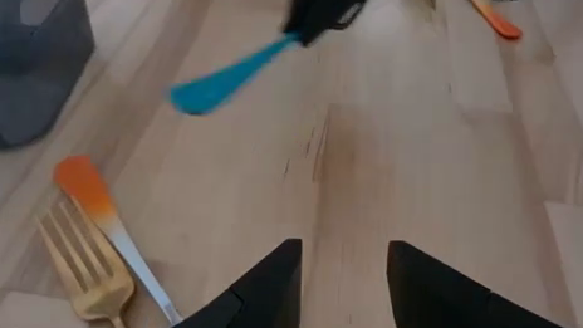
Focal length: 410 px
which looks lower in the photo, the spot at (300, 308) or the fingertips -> the spot at (300, 308)
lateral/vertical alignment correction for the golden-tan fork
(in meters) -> left by 0.110 m and down by 0.051 m
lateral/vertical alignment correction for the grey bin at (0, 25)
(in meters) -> left by 0.159 m and up by 0.064 m
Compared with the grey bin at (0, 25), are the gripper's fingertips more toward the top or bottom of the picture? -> bottom
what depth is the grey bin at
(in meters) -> 0.191 m
